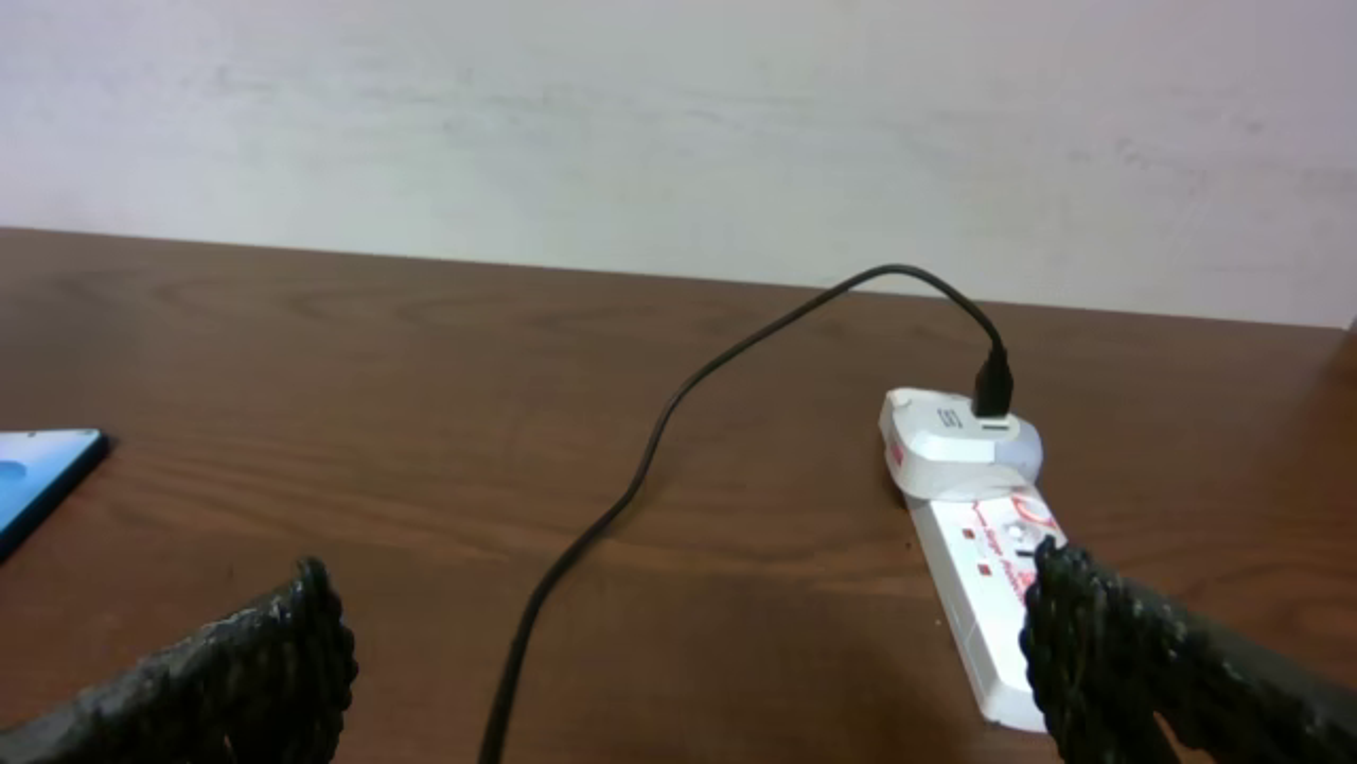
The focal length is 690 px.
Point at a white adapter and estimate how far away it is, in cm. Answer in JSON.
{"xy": [963, 459], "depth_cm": 32.0}
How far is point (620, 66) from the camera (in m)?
0.536
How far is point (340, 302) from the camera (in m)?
0.547
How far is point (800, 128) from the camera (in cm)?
55.1
